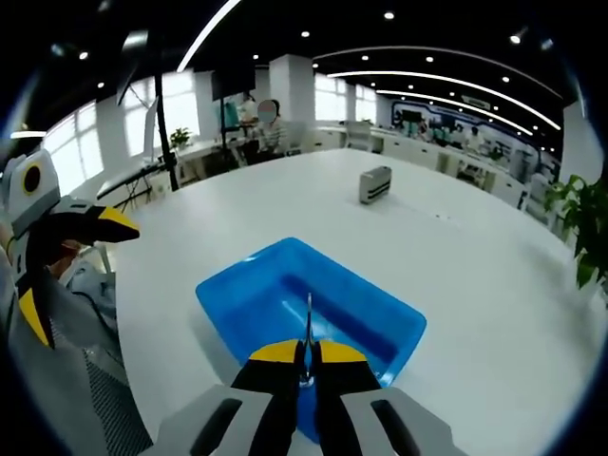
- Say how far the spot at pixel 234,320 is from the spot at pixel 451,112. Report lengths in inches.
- 246.1in.
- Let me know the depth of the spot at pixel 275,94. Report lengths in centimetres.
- 317.8cm.
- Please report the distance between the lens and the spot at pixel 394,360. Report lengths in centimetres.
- 10.9cm.
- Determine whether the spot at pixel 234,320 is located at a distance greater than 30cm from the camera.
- No.
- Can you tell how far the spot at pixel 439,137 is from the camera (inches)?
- 147.4in.
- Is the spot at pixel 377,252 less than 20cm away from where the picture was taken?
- No.
